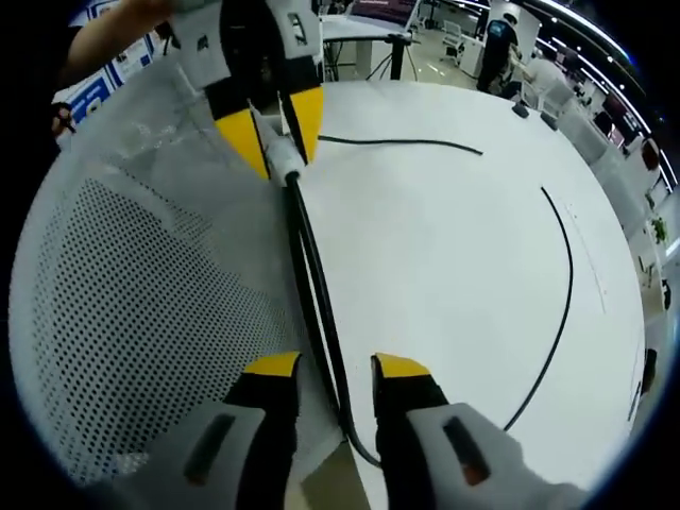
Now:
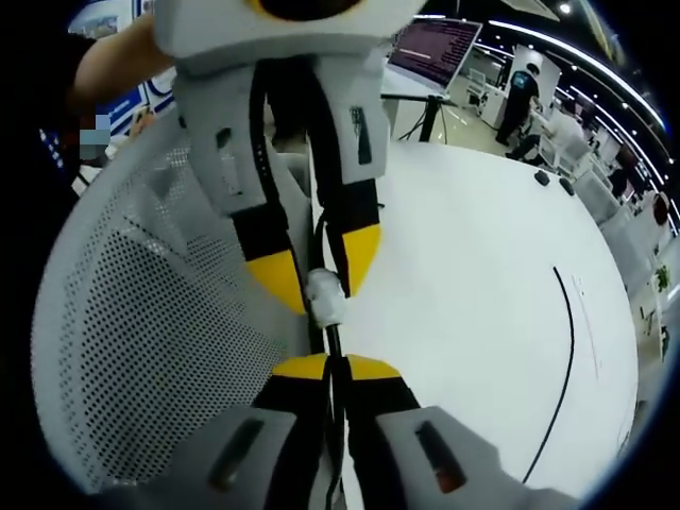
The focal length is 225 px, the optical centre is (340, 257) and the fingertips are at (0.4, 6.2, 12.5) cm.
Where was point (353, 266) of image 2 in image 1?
[303, 125]
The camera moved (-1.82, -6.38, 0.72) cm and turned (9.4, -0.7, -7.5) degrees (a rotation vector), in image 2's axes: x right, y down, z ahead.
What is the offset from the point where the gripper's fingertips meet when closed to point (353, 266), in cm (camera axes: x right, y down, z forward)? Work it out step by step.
In image 1: (303, 125)
Lens distortion: too large to triangulate
Depth by eye ≈ 11.0 cm
Right of the camera = (x - centre x) * depth / focal length = (353 - 340) * 11.0 / 225 = 0.6 cm
Down from the camera = (y - centre y) * depth / focal length = (266 - 257) * 11.0 / 225 = 0.4 cm
Offset = (right, down, depth) - fingertips = (0.6, 0.4, 11.0) - (0.4, 6.2, 12.5) = (0.2, -5.8, -1.5) cm
Would closing now pinch that exact spot? no
